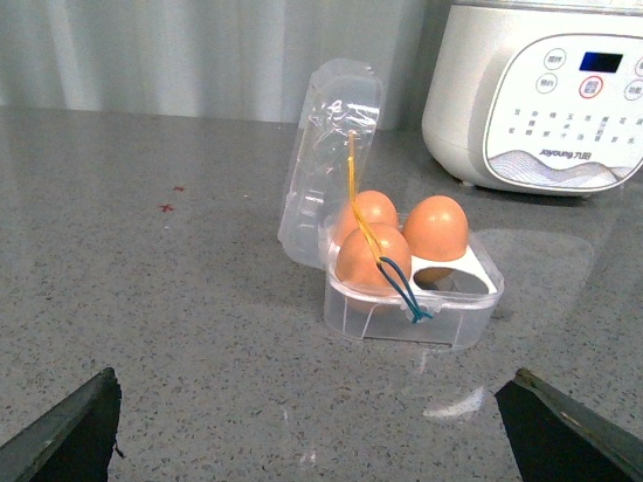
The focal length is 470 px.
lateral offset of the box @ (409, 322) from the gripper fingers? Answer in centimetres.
right: 7.0 centimetres

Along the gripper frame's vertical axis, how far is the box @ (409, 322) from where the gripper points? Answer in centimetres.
down: 7.7 centimetres

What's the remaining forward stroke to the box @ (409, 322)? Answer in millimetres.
138 millimetres

